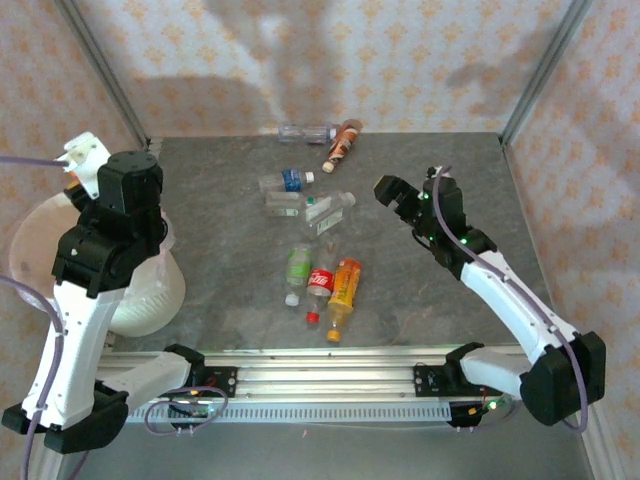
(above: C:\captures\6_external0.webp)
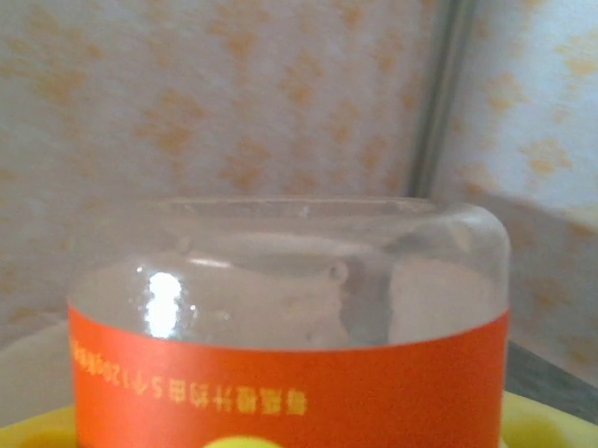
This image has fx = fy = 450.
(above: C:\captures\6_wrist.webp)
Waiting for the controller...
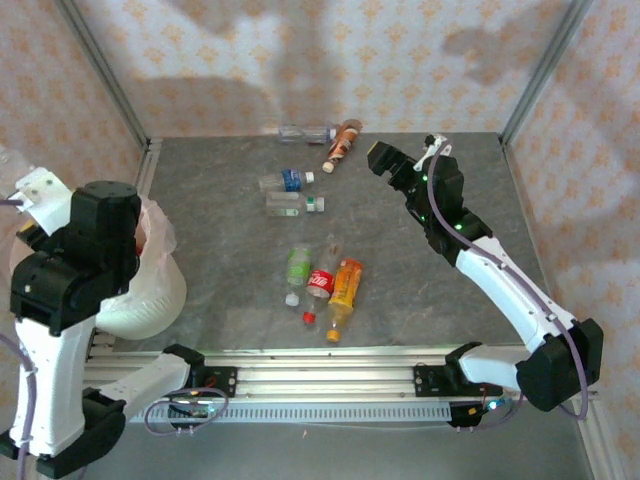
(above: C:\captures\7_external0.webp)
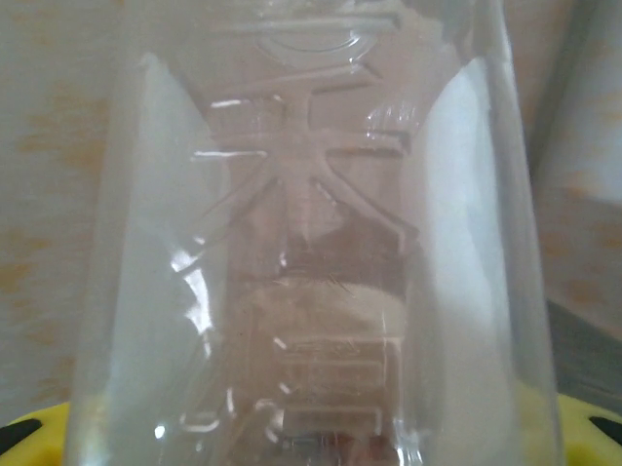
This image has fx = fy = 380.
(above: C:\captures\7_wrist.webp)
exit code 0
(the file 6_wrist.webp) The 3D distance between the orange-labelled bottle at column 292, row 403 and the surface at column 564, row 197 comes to 620 mm.
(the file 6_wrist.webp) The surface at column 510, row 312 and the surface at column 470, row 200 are 187 mm apart.
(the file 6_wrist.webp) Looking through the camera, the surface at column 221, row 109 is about 359 mm away.
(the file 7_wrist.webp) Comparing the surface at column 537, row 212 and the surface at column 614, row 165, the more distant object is the surface at column 537, row 212.
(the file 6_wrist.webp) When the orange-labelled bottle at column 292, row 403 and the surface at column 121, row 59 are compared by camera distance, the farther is the surface at column 121, row 59.
